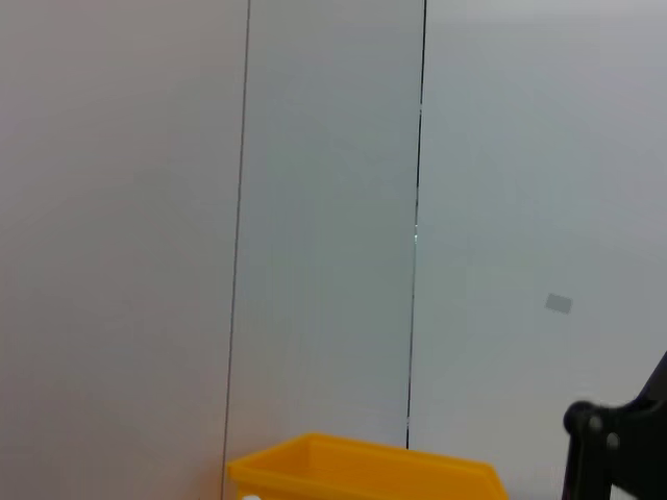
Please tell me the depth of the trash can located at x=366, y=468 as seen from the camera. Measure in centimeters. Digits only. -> 59.5
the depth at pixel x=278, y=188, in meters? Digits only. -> 0.632
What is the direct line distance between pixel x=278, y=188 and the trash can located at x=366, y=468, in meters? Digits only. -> 0.282
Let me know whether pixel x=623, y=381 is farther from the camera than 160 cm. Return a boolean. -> False
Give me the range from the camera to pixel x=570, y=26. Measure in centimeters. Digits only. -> 85.3
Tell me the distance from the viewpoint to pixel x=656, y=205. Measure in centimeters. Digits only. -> 80.1
